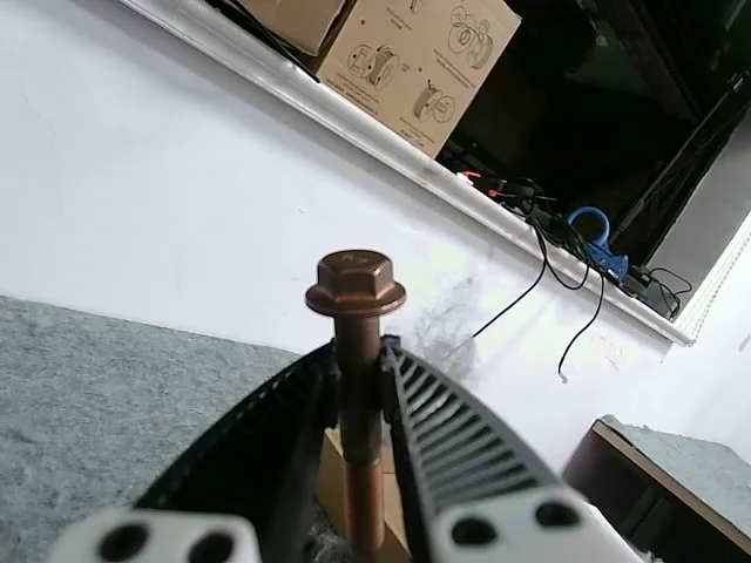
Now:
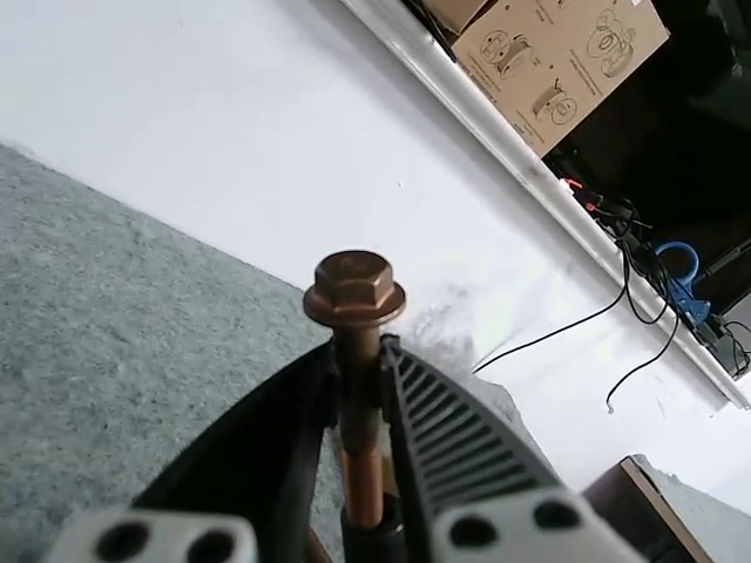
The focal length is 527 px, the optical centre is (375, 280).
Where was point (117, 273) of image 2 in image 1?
[14, 372]
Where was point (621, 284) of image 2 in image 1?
[541, 258]
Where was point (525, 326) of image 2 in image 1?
[465, 320]
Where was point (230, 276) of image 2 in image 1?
[145, 344]
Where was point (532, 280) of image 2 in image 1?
[459, 274]
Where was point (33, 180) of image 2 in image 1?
out of view
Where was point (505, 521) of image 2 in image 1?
on the gripper
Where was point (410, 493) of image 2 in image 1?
on the gripper
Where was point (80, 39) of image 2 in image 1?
out of view
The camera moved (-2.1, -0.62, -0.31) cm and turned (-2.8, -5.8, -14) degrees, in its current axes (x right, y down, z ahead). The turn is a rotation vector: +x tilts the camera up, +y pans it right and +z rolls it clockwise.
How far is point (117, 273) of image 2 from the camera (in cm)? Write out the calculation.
In image 1: (14, 372)
Lens distortion: small
Corrected for the turn = (14, 372) rotated by (2.8, 5.8, 14) degrees = (81, 263)
Disparity in x = 81 - 117 = -36 px
Pixels from centre = 81 - 375 = -294 px
Depth = (focal length * move right - pixels from centre * move ahead) / disparity = (527 * (-2.1) - (-294) * (-0.31)) / (-36) = (-1106.7 - 91.14) / (-36) = -1197.84 / (-36) = 33.3 cm
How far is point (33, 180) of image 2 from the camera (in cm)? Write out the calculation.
In image 1: out of view, so can't triangulate
Estimated depth: about 33.4 cm
